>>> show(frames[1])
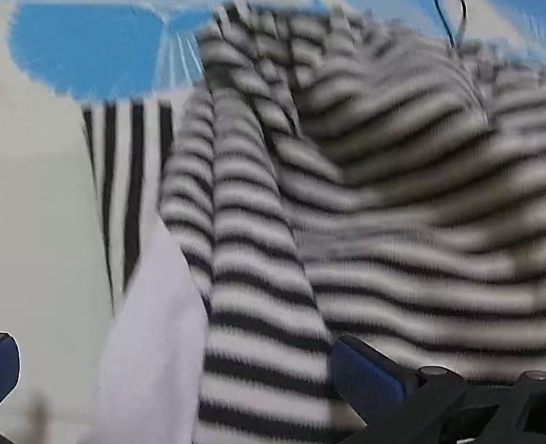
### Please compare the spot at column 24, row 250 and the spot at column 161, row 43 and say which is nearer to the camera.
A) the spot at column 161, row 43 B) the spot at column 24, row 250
B

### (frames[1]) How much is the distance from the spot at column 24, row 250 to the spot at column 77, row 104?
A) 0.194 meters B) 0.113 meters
B

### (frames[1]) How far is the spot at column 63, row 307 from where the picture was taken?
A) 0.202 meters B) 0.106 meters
A

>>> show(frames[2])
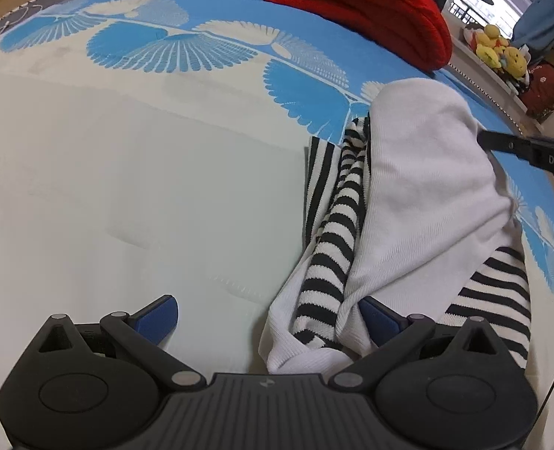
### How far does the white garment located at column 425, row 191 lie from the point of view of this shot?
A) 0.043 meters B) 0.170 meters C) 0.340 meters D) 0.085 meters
B

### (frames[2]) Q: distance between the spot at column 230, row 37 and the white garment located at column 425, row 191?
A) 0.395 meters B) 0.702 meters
A

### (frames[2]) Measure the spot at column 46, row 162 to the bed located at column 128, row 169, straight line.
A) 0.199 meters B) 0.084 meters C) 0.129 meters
B

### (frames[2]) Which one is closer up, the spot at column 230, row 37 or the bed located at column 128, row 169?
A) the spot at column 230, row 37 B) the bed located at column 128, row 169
B

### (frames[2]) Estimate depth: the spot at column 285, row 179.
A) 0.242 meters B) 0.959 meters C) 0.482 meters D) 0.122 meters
A

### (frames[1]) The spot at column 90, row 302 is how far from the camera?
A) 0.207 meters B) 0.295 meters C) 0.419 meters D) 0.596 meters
A

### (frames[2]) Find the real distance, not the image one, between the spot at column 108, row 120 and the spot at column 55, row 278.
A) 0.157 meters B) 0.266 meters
A

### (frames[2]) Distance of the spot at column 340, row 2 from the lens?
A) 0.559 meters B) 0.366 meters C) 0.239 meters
A

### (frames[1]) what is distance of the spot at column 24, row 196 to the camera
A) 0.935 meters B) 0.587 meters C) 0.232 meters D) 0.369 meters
C

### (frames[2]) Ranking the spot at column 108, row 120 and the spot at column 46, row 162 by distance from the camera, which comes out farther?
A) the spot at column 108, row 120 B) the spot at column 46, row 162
A

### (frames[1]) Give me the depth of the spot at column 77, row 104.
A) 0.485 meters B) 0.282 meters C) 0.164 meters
B

